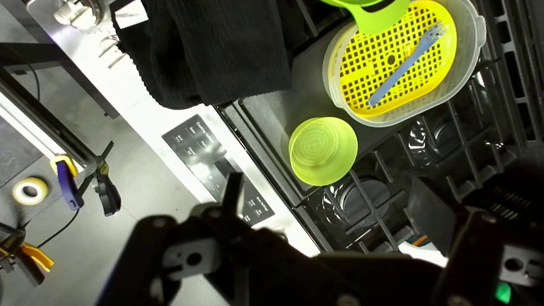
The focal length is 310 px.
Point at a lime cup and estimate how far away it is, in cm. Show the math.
Location: (323, 148)
Edge pixels: (323, 117), (323, 185)
Apparent span = 185 - 117 = 68 px
Physical span: about 11.9 cm
Distance = focal length * physical span / apparent span = 310 * 11.9 / 68 = 54.2 cm
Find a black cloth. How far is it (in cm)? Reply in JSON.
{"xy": [221, 51], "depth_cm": 37.2}
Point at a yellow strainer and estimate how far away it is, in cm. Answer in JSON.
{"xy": [357, 73], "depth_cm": 50.1}
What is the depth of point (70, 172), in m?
0.50
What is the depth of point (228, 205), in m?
0.12
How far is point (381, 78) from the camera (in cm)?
51.9
